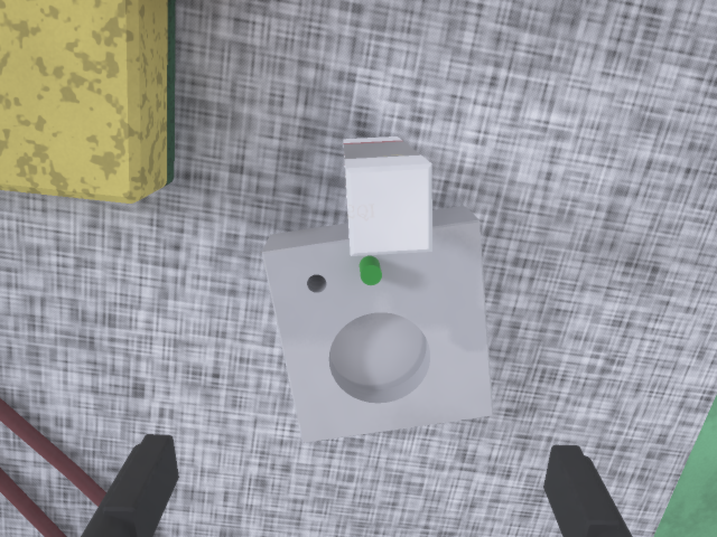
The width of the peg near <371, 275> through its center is 6 millimeters.
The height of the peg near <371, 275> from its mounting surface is 8 millimeters.
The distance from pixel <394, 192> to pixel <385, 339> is 74 millimeters.
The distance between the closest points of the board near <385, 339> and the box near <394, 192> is 7 millimeters.
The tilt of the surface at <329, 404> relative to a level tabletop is 0°.
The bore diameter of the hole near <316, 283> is 5 millimeters.
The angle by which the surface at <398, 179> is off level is 0°.
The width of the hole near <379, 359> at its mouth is 30 millimeters.
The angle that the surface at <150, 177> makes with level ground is 90°.
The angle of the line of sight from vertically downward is 19°.
